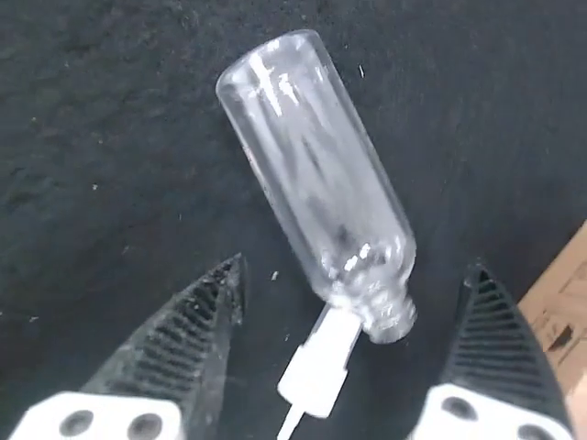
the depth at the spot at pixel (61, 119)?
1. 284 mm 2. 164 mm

2.

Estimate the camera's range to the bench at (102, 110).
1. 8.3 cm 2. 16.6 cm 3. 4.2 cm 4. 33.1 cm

2.

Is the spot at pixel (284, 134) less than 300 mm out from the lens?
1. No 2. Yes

2.

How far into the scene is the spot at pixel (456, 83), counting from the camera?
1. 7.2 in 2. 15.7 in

1.

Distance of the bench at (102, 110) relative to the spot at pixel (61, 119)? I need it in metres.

0.016 m

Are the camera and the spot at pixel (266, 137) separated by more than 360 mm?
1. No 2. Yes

1.

